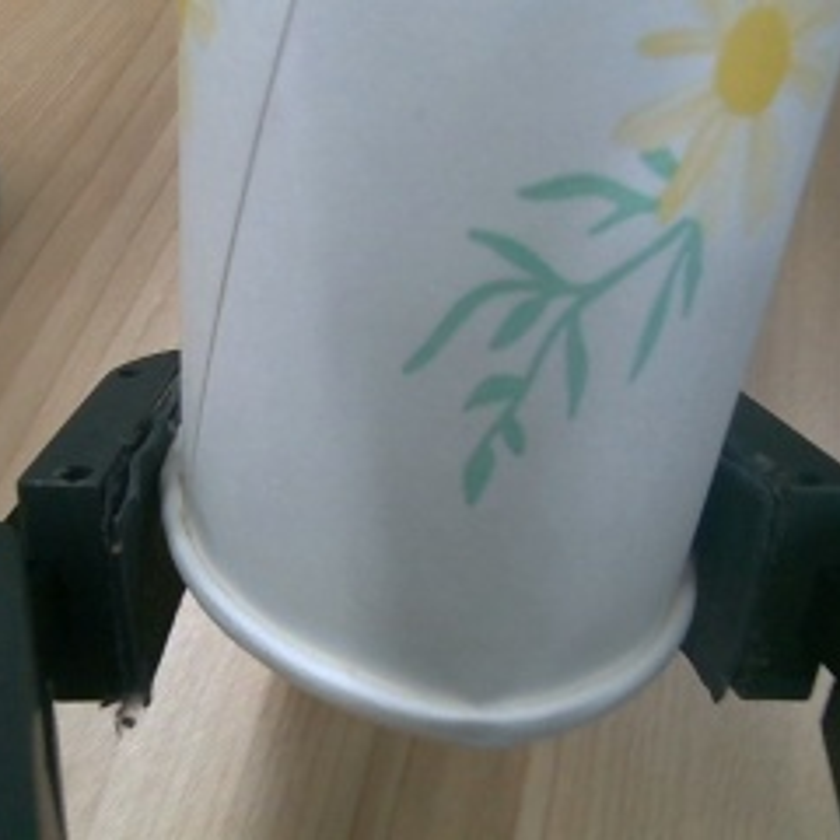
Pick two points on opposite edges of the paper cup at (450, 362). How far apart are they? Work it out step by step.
Actual size ≈ 5.0 cm
Edge pixels: (185, 351), (741, 376)
Size in the image = √((741 - 185)² + (376 - 351)²) = 557 px
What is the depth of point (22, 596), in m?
0.07
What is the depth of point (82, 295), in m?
0.17
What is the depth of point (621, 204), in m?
0.05
